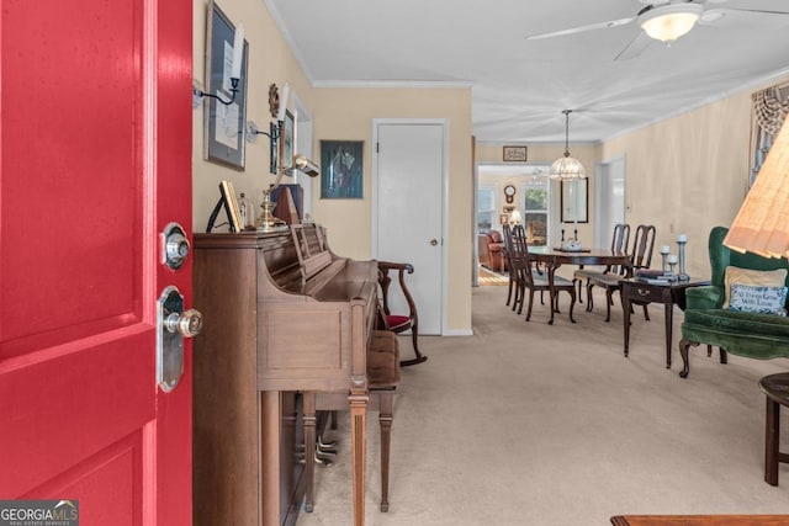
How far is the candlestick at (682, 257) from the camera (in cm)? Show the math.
Opposite edges: (681, 234), (683, 280)
Real size ≈ 38.5 cm
Size in the image = sqrt((683 - 681)^2 + (280 - 234)^2) = 46 px
Focal length ≈ 510 px
Distance = focal length * real size / size in the image = 510 * 38.5 / 46 = 426.8 cm
